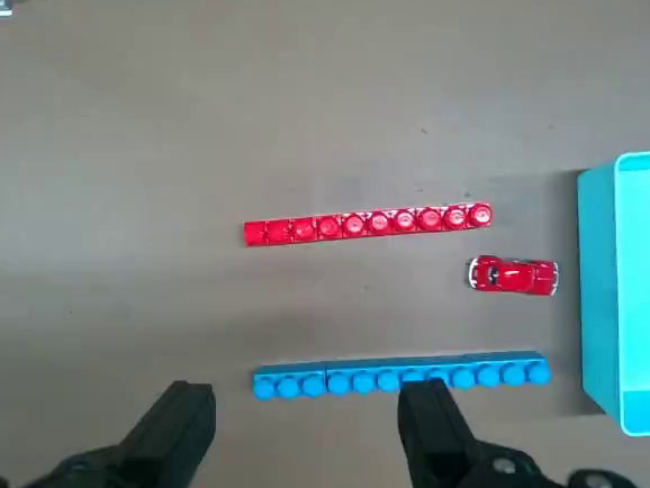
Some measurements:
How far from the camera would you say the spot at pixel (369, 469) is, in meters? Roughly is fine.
The spot at pixel (369, 469) sits about 0.60 m away.
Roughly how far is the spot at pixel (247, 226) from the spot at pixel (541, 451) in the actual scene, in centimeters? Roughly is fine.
Roughly 51 cm in a straight line.
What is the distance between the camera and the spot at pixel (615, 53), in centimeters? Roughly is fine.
The camera is 56 cm from the spot at pixel (615, 53).
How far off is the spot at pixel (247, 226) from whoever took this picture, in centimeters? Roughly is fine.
I'd say 55 cm.
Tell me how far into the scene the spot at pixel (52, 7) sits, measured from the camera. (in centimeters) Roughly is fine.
60 cm or so.
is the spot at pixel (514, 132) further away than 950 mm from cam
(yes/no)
no
